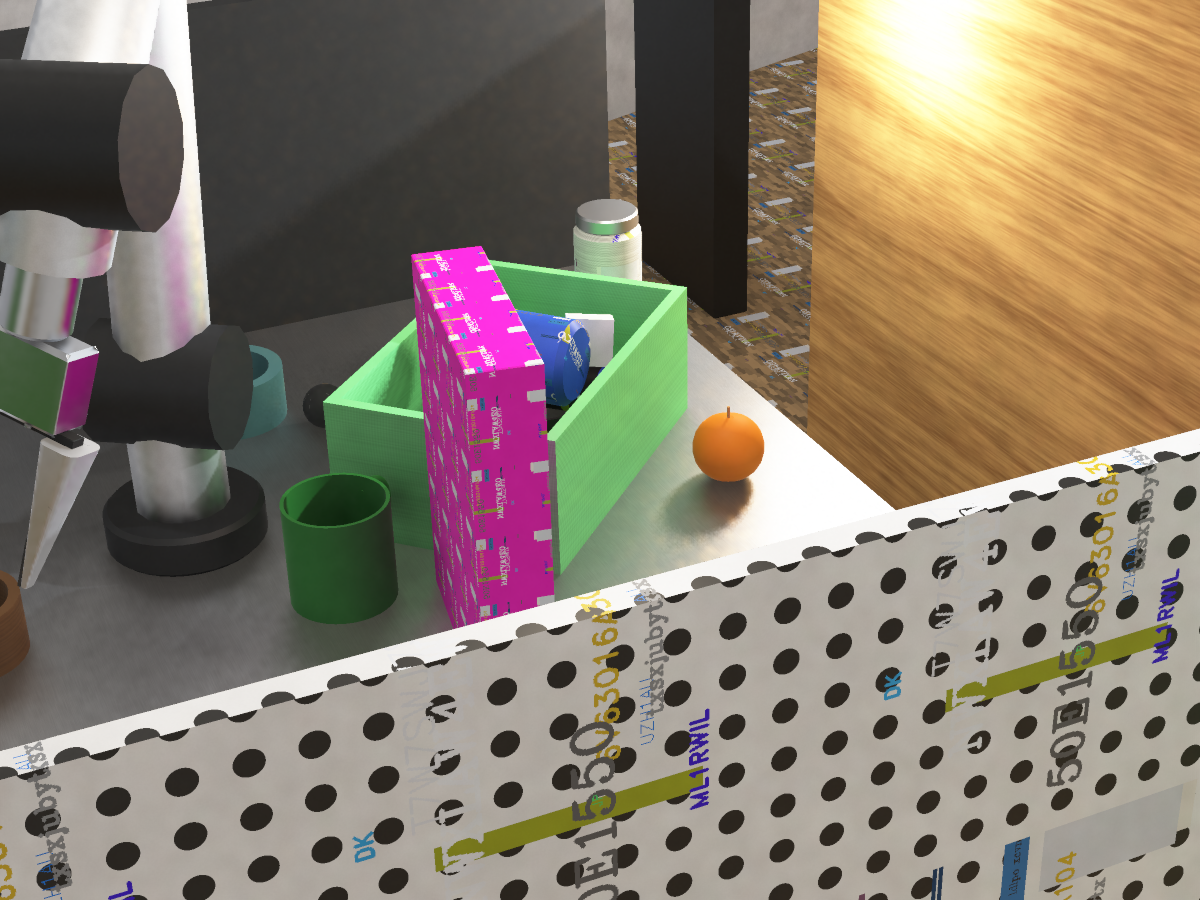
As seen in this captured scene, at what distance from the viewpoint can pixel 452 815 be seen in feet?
3.093

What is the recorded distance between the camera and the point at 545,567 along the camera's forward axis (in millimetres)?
1354

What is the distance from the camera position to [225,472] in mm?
1613

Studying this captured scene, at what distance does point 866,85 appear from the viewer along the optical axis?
2070mm

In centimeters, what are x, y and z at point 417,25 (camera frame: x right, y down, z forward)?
(-17.5, -40.8, 192.2)

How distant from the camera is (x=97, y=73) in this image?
1.162 meters

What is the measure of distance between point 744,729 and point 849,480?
72.2 cm

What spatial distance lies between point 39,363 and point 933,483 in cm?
114.0

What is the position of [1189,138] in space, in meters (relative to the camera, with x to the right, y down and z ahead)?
(0.478, -0.253, 1.624)

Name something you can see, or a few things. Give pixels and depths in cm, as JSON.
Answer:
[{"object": "mug", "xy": [340, 555], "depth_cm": 149.6}]

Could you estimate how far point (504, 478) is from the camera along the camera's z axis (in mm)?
1313

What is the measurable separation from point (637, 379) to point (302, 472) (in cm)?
30.5

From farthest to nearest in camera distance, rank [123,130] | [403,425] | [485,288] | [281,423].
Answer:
[281,423] → [403,425] → [485,288] → [123,130]

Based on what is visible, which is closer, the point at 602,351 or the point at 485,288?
the point at 485,288

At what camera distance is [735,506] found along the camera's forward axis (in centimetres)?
166.5

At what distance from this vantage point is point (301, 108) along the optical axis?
75.17 inches

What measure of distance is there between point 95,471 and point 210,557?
217 mm

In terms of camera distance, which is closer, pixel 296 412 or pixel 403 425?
pixel 403 425
